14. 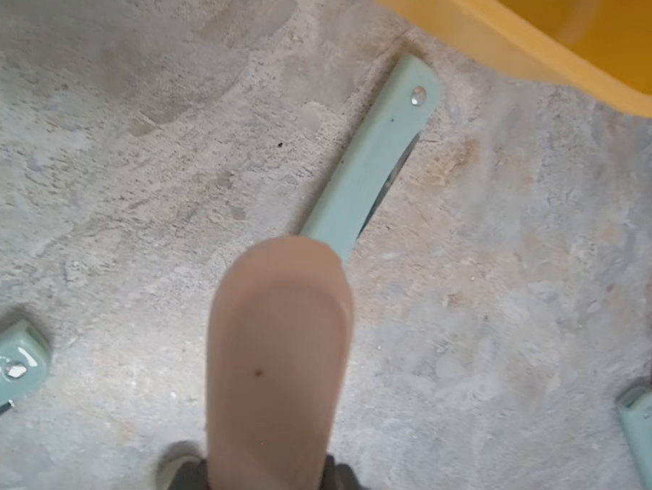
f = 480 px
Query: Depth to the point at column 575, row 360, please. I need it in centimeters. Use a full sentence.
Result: Looking through the camera, the point at column 575, row 360 is about 27.6 cm away.
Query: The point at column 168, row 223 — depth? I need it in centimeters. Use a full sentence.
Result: Seen from the camera, the point at column 168, row 223 lies at a depth of 17.2 cm.
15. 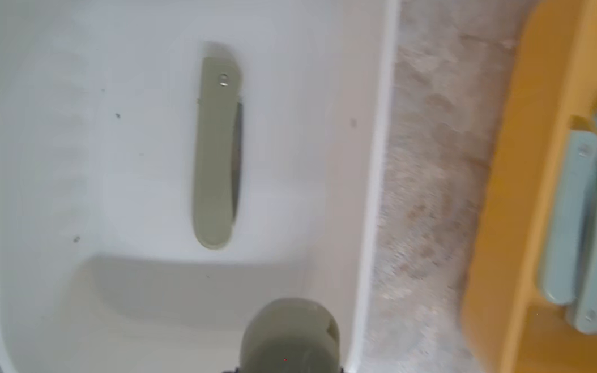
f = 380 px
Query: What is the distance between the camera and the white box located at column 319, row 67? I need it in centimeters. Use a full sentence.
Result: From the viewpoint of this photo, the white box located at column 319, row 67 is 21.1 cm away.
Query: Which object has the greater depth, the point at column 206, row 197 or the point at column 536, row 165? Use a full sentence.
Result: Ranking the point at column 206, row 197 and the point at column 536, row 165 by depth, the farther comes out as the point at column 206, row 197.
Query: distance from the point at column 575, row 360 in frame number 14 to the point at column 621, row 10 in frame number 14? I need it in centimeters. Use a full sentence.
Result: Measured in 3D, the distance from the point at column 575, row 360 in frame number 14 to the point at column 621, row 10 in frame number 14 is 16.3 cm.
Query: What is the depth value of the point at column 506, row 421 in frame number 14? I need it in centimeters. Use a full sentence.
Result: From where the picture was taken, the point at column 506, row 421 in frame number 14 is about 27.1 cm away.
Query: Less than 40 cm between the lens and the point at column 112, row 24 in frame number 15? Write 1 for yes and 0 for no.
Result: 1
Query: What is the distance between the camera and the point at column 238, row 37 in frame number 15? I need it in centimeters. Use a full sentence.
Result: The photo places the point at column 238, row 37 in frame number 15 at a depth of 20.5 cm.
